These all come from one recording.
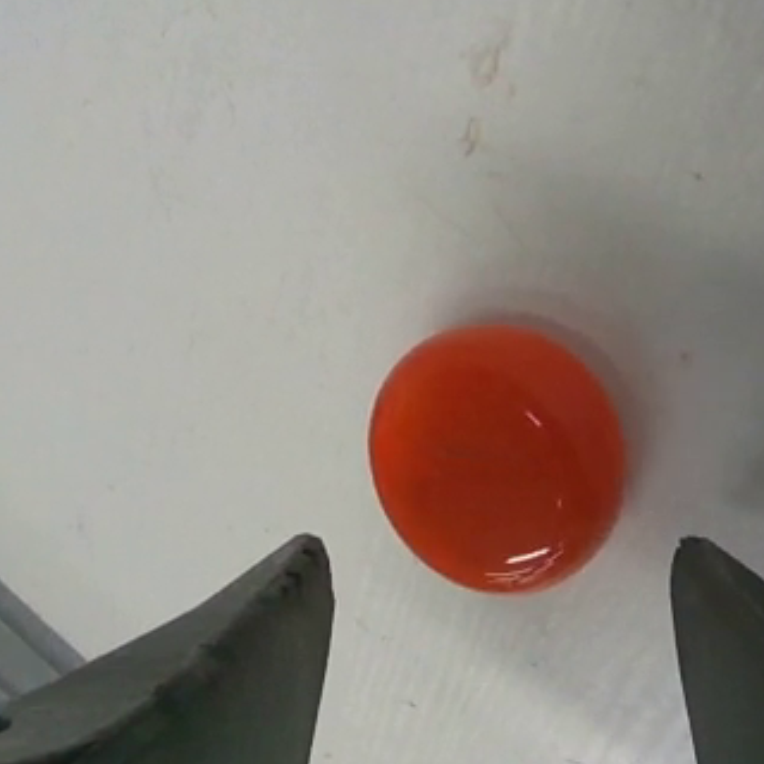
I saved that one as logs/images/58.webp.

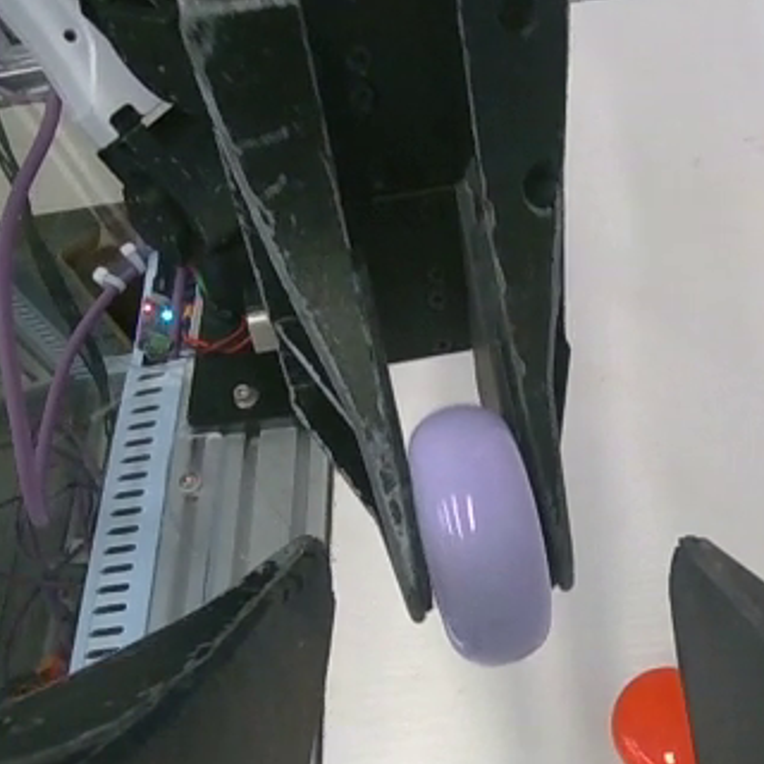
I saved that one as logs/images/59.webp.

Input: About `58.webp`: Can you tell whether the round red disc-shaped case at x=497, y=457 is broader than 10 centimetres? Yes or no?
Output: No.
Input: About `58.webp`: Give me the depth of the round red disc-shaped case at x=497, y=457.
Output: Approximately 15.6 centimetres.
